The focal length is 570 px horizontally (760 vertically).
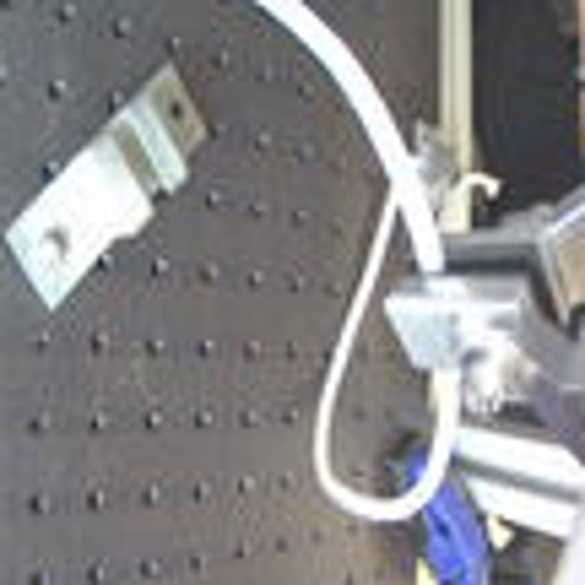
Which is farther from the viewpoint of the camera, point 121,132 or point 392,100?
point 392,100

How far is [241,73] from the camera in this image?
0.853ft

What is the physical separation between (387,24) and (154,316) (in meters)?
0.191

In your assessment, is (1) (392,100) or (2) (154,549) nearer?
(2) (154,549)

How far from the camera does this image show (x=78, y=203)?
21.2 centimetres

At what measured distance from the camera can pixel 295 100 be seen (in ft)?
0.917

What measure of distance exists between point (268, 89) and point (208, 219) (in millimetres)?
59

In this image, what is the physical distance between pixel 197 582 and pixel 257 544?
0.035m

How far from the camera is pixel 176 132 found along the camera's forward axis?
0.238 m

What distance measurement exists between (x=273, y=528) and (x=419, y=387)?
0.119 meters

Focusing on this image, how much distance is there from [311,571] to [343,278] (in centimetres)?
12.0

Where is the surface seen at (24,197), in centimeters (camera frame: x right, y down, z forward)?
(-10.3, -2.7, 20.2)

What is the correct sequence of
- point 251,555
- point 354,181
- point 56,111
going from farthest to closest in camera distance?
point 354,181
point 251,555
point 56,111

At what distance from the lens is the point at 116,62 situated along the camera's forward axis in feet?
0.731

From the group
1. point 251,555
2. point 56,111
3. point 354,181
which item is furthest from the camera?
point 354,181

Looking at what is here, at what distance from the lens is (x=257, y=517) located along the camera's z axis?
0.271 m

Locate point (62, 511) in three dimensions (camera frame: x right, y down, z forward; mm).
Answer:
(-94, 67, 212)

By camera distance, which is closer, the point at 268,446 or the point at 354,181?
the point at 268,446

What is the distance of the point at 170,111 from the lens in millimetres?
241

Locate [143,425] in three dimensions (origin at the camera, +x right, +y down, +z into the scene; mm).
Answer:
(-64, 42, 235)

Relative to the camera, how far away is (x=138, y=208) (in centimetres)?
20.2

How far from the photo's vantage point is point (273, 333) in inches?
10.82

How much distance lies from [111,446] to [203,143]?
10.7 cm
